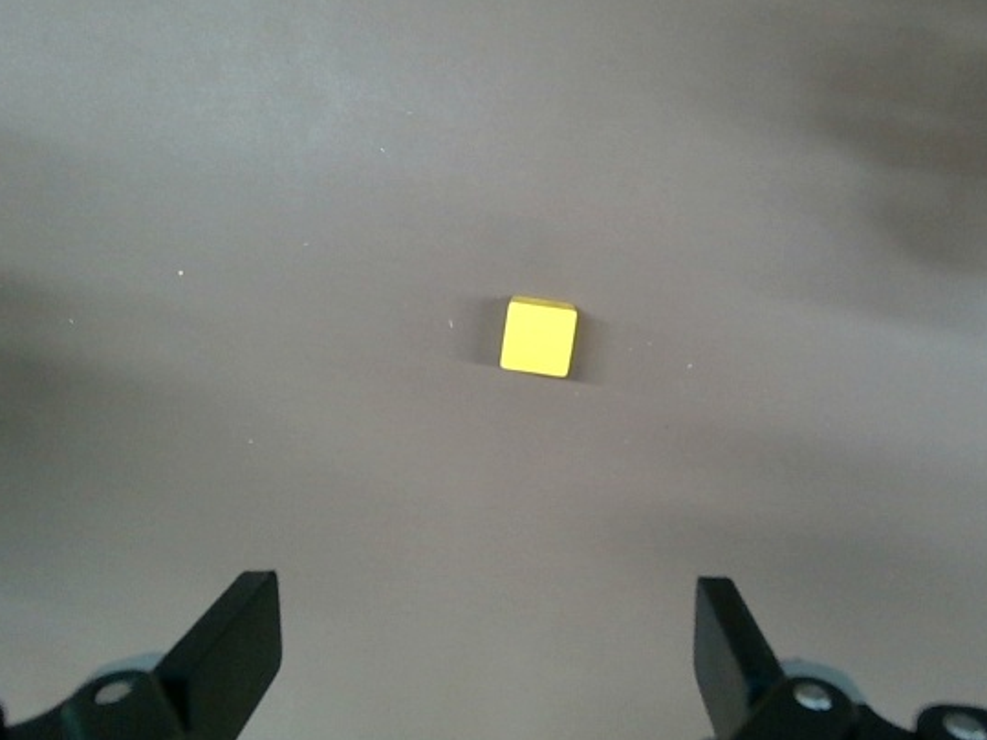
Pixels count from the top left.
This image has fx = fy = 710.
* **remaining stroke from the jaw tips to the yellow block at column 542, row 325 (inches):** 14
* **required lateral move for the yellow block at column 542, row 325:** right
